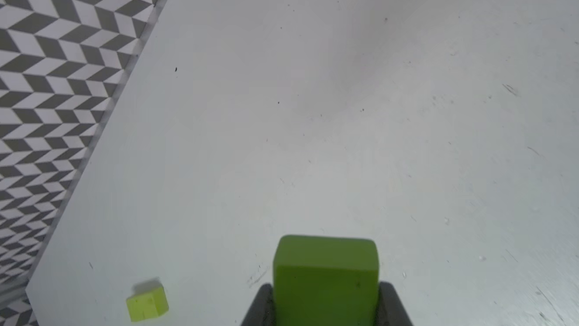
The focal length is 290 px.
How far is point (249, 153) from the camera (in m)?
0.29
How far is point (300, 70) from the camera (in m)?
0.26
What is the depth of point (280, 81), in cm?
26.9
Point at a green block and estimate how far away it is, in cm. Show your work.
Position in the image: (324, 268)
Opposite edges: (275, 308), (375, 308)
Size in pixels = 375 - 275 = 100 px
True size: about 2.7 cm
Depth = focal length * true size / size in pixels = 290 * 2.7 / 100 = 7.8 cm
